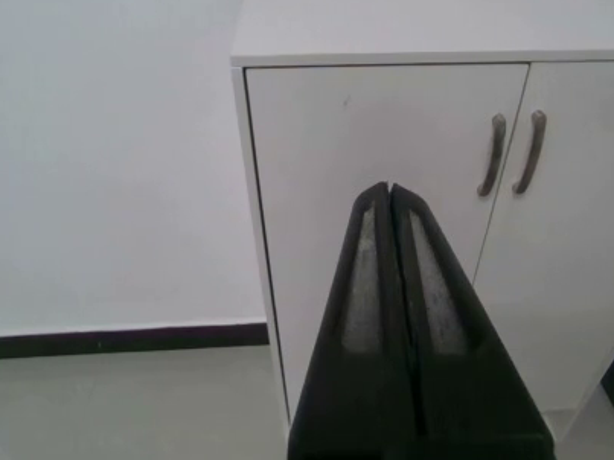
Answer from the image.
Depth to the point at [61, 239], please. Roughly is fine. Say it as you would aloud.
eighty-five centimetres
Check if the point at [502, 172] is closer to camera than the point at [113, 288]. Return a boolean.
true
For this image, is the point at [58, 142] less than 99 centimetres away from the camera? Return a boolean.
true
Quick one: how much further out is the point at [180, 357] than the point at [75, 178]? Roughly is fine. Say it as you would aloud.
twenty-six centimetres
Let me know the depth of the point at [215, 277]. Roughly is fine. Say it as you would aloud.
ninety-two centimetres
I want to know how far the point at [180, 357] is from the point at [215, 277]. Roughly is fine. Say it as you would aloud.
twenty-two centimetres
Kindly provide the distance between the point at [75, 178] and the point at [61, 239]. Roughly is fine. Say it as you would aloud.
thirteen centimetres
